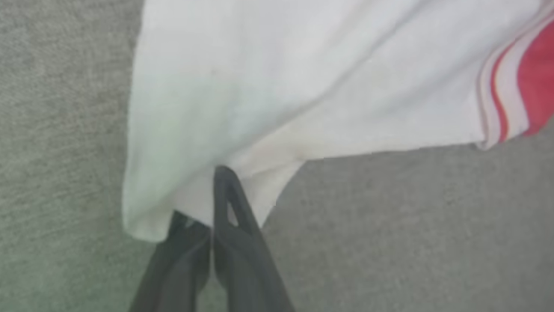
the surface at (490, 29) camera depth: 121 mm.
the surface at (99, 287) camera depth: 90 mm.
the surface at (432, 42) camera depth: 114 mm.
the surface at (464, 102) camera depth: 124 mm.
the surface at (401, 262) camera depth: 121 mm.
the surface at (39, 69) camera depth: 84 mm.
